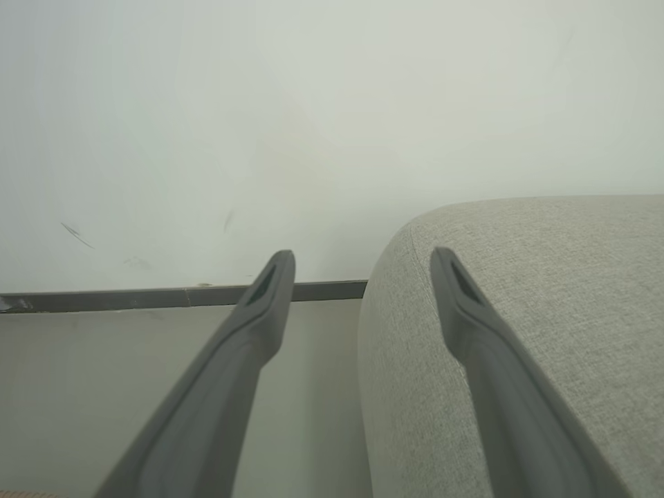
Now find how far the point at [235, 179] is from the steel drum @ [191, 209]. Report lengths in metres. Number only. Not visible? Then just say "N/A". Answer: N/A
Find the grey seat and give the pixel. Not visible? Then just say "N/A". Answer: [593, 311]
